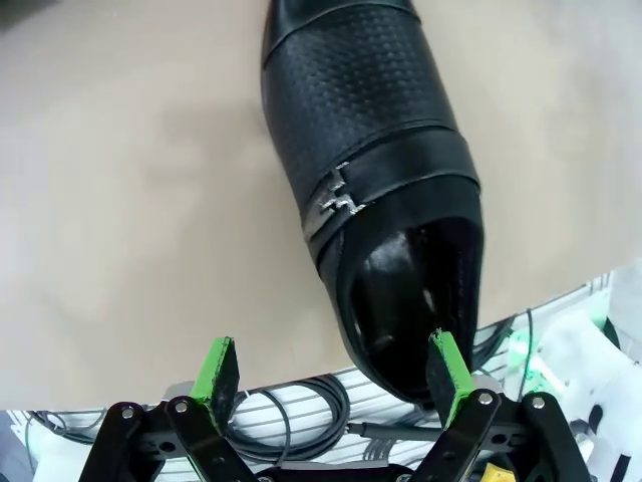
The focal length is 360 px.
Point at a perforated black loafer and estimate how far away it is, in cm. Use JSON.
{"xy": [371, 152], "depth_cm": 14.3}
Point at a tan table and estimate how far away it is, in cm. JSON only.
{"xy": [119, 202], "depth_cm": 20.3}
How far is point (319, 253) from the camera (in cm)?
16.5
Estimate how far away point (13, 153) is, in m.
0.177
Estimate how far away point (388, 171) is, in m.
0.138
